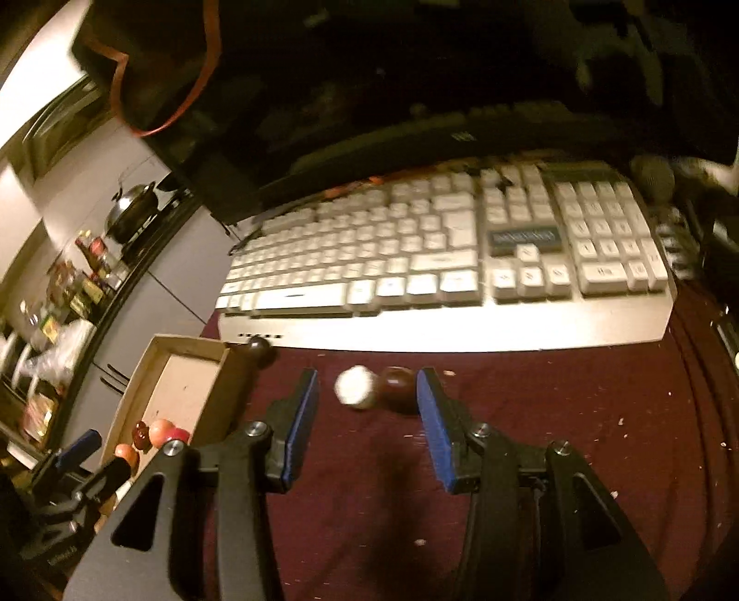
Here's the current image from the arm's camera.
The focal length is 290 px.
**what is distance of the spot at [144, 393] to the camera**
Looks like 28.8 cm.

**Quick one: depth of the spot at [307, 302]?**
About 23.6 cm from the camera.

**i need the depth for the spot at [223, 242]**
The camera is 106.6 cm from the spot at [223, 242].

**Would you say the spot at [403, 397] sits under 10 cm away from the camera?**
No.

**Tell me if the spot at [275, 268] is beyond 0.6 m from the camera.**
No.

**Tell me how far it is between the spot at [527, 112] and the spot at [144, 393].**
Best guess: 53.6 cm.

